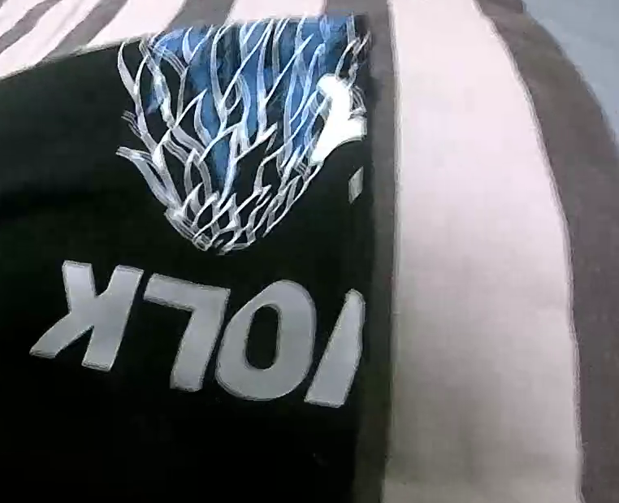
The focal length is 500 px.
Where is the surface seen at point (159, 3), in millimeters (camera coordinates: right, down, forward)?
(-99, -198, 346)

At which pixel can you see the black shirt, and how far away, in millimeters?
(53, 220), 147 millimeters

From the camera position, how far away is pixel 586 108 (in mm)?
221

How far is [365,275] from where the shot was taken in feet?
0.479

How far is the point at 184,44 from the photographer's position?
19.5 cm

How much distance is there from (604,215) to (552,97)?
80mm

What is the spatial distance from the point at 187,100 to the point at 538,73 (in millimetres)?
182

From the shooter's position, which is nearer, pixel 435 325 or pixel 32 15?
pixel 435 325

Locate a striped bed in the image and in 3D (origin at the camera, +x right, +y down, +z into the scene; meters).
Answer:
[467, 285], at (0.050, 0.008, 0.157)

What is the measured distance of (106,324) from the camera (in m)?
0.127

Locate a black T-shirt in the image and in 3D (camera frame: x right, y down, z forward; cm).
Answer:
[4,334], at (-8.6, 2.0, 12.3)

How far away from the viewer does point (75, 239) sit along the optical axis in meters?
0.142

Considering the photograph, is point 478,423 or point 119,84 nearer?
point 478,423

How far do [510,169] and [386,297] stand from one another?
83 mm

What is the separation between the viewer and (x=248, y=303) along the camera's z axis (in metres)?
0.132

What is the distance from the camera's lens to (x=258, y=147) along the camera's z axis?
0.166 metres

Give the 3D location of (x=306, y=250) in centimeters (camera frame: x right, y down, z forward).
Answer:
(-0.1, 0.0, 14.3)

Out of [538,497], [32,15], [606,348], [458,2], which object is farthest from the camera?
[32,15]

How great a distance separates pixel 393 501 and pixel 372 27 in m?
0.251

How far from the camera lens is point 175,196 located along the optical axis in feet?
0.504
